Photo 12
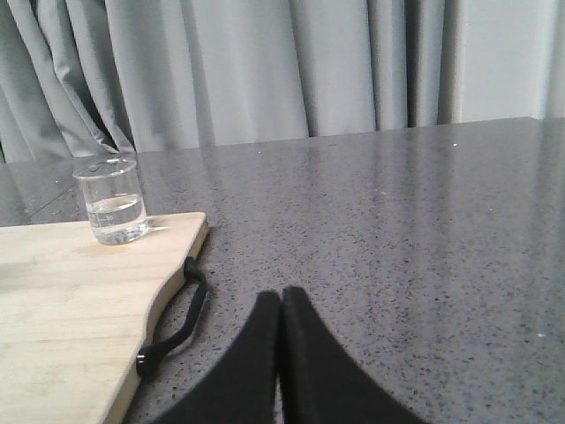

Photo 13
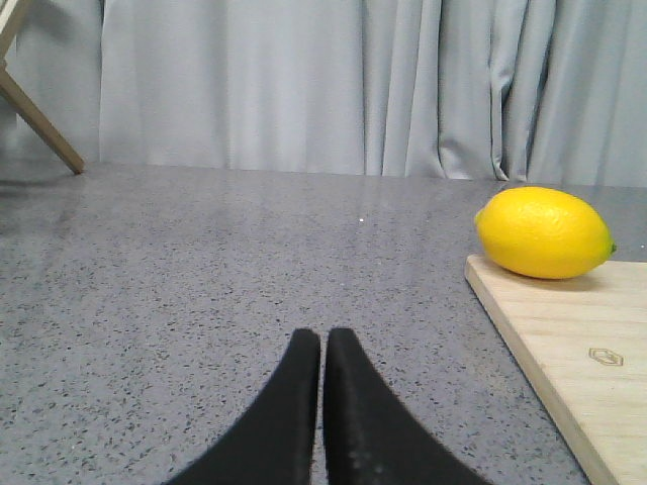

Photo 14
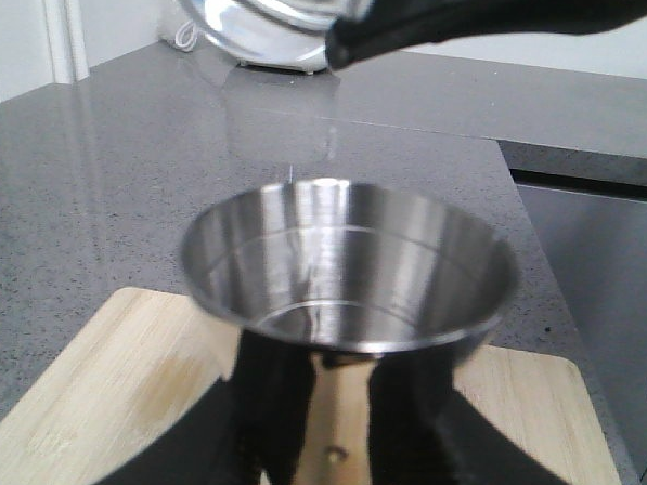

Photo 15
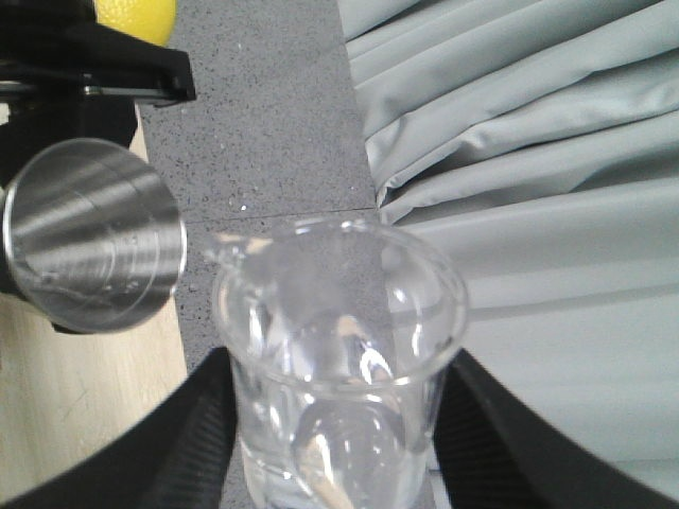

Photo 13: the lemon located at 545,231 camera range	13.1 inches
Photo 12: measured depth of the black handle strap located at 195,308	10.7 inches
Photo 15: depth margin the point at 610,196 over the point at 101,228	14.0 inches
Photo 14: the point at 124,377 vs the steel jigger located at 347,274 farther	the point at 124,377
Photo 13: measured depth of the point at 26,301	13.3 inches
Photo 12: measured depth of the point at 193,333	10.5 inches
